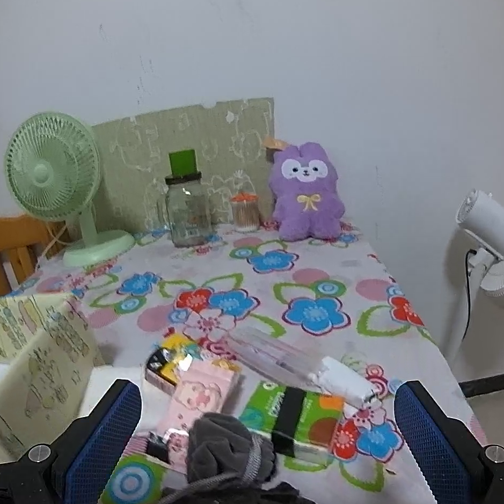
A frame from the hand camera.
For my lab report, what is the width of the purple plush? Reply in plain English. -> The width across the purple plush works out to 11.9 centimetres.
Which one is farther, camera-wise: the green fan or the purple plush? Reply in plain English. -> Between the green fan and the purple plush, the object deeper in the scene is the purple plush.
